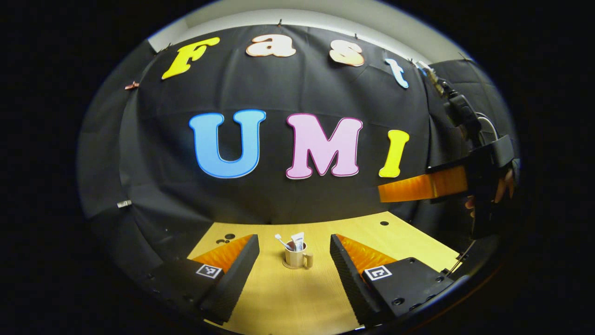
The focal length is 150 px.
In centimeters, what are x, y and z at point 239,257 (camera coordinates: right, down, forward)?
(-4.6, 7.6, 9.5)

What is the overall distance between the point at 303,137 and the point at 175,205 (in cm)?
71.9

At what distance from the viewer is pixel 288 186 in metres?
0.663

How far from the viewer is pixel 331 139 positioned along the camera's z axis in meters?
0.628

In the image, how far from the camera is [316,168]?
0.658 metres

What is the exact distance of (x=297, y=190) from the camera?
0.678 metres

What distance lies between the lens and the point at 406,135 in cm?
67.7

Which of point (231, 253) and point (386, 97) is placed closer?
point (231, 253)

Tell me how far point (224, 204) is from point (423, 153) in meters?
1.243

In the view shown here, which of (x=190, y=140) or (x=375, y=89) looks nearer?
(x=190, y=140)

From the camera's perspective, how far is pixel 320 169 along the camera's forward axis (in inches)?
25.93

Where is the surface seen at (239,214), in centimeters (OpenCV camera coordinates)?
(-29.4, 24.1, 69.4)

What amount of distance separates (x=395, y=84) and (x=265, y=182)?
0.972 m

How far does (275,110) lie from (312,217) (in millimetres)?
614

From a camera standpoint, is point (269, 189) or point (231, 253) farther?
point (269, 189)

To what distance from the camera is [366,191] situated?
0.746 meters

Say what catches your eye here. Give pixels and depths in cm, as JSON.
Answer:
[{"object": "coaster", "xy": [287, 266], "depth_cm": 45.3}]

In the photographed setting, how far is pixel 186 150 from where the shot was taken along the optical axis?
51.5 centimetres
